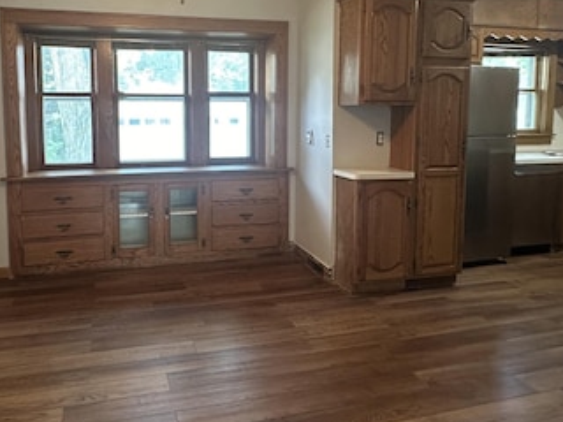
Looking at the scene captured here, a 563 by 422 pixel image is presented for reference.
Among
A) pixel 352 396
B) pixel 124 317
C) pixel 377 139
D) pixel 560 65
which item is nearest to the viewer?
pixel 352 396

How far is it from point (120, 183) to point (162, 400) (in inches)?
79.5

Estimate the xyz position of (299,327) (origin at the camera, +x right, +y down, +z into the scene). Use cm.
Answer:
(9, 71, 299)

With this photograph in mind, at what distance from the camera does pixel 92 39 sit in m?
3.58

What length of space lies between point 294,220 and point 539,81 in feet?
9.96

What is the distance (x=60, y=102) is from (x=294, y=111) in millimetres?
2103

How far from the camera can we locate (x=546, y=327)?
10.4 ft

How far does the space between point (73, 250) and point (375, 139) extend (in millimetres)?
2652

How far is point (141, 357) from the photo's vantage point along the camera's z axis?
99.7 inches

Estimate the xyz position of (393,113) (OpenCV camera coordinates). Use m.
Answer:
(0.86, -0.80, 3.65)

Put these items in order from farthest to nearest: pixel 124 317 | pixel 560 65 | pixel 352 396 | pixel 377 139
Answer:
pixel 560 65 > pixel 377 139 > pixel 124 317 > pixel 352 396

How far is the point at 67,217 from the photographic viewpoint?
3579mm

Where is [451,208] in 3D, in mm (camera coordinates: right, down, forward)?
(1264, -56, 3663)

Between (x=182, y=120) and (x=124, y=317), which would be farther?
(x=182, y=120)

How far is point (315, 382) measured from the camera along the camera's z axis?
243cm

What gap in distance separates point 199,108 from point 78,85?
3.62ft

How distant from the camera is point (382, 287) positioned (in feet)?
11.9

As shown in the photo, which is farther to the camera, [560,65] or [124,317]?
[560,65]

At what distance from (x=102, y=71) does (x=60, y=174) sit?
977 millimetres

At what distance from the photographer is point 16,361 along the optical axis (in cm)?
241

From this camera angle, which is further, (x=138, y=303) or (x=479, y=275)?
(x=479, y=275)

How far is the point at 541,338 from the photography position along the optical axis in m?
3.03

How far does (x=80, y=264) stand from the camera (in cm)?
369
